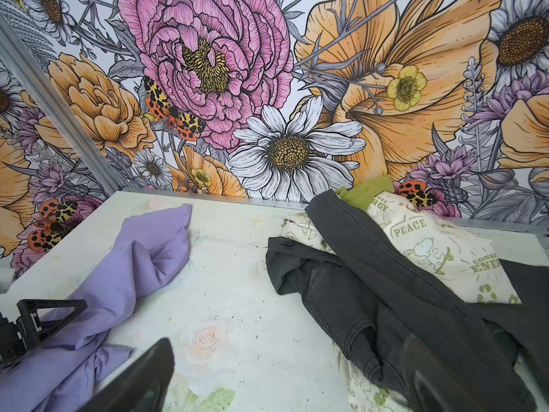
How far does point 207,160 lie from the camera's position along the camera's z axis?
642 mm

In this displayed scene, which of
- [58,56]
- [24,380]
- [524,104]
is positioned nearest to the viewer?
[24,380]

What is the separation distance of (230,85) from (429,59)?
35.7cm

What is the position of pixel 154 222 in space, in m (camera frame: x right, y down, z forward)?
(-0.324, 0.043, 0.643)

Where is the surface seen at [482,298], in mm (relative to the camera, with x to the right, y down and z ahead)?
(270, 112, 279)

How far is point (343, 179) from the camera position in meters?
0.538

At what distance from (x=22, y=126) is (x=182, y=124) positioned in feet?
1.321

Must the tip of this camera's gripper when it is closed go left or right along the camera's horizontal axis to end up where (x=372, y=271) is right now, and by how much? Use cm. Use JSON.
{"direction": "right", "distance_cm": 12.5}

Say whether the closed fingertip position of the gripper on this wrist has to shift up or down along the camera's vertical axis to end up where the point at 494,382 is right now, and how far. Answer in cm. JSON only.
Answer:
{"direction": "down", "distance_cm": 9.2}

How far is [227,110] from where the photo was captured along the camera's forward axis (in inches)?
20.82

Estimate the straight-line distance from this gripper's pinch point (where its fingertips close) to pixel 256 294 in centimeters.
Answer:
36.3

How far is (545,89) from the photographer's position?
1.087 ft

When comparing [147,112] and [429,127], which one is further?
[147,112]

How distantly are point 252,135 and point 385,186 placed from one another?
313mm

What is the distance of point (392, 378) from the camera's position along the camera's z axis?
218 mm

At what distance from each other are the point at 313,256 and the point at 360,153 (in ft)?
0.794

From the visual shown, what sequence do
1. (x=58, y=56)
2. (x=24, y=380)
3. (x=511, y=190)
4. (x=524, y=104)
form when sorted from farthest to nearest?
(x=58, y=56)
(x=511, y=190)
(x=524, y=104)
(x=24, y=380)

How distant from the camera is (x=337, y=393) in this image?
0.306 metres

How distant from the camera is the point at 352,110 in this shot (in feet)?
1.439

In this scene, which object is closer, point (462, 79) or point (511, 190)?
point (462, 79)

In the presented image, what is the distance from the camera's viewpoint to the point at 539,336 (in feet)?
0.874

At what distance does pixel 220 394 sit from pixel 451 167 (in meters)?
0.555

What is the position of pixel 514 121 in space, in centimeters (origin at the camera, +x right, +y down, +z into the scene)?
(39.5, -13.0, 36.6)

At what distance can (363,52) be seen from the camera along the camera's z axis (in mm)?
380

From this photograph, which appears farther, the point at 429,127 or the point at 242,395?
the point at 429,127

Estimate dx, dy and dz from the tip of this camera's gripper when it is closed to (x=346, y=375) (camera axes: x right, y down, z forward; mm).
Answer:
(83, 134, 170)

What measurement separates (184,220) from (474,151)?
2.157 feet
